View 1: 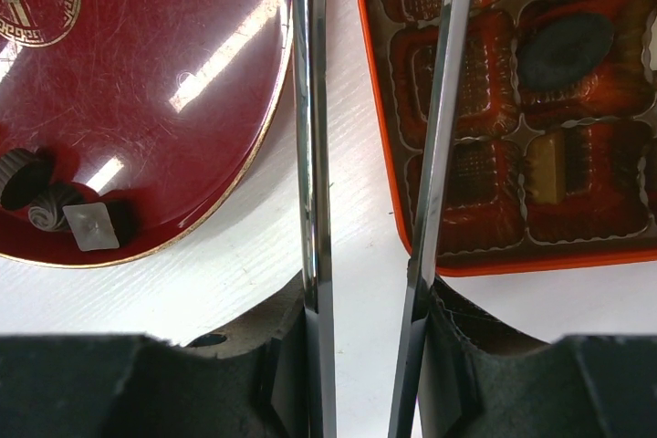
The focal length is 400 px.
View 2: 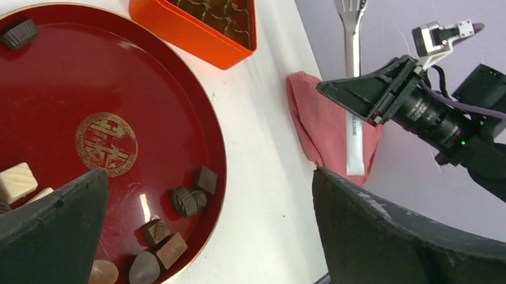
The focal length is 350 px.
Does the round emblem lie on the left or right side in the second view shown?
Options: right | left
left
